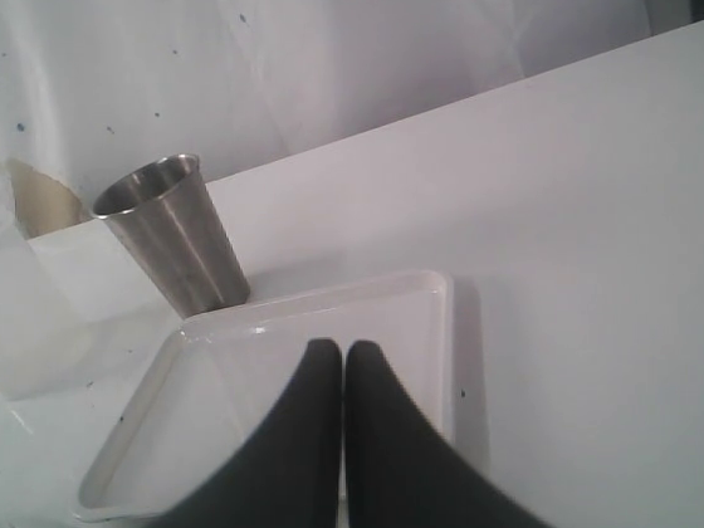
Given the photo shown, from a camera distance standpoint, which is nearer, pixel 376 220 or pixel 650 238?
pixel 650 238

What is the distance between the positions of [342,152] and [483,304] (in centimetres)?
36.7

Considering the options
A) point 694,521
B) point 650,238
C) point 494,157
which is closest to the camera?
point 694,521

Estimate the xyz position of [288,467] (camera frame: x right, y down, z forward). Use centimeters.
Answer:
(-0.8, 2.4, 7.6)

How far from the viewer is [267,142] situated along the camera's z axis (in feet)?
2.688

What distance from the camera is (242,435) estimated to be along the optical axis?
0.386 metres

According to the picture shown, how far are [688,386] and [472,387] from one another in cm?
10.4

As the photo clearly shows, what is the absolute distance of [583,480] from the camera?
0.283 metres

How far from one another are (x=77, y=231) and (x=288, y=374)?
1.814ft

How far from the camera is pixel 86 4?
0.735 metres

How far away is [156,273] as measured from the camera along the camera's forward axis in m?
0.477

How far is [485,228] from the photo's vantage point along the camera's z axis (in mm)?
478

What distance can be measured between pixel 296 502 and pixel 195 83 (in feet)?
2.569

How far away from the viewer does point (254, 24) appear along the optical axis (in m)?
0.738

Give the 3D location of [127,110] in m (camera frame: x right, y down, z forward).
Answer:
(-0.296, -0.203, 0.806)

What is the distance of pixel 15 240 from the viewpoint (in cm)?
50.7

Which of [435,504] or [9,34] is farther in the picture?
[9,34]

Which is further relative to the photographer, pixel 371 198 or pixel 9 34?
pixel 9 34

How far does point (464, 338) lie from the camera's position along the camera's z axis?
386mm

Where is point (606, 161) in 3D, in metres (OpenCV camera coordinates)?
(0.199, -0.080, 0.491)

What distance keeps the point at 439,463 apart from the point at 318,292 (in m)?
0.383

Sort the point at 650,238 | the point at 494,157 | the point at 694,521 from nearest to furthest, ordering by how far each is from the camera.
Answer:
1. the point at 694,521
2. the point at 650,238
3. the point at 494,157

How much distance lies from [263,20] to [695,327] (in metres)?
0.592
